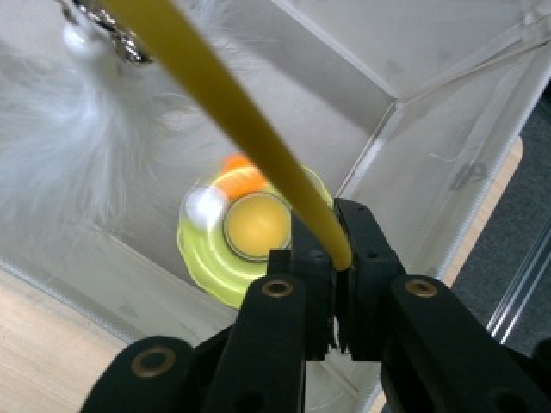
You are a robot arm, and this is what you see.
Given 17 centimeters, is point 333,171 nearer the camera than that?

no

So is point 42,336 further from the camera than 20 centimeters, would you say?

yes

which one is more distant point 426,117 or point 312,238

point 426,117

